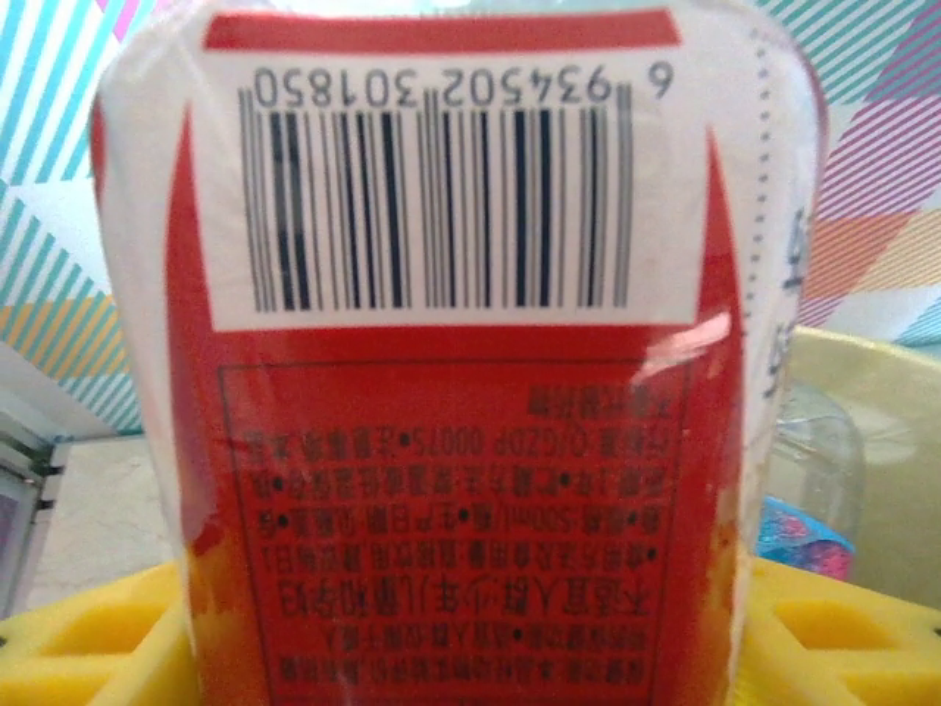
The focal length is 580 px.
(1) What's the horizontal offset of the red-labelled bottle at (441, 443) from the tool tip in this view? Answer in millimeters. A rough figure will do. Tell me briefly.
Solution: For the red-labelled bottle: 3mm to the left.
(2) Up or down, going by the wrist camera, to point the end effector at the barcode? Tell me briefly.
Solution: Up.
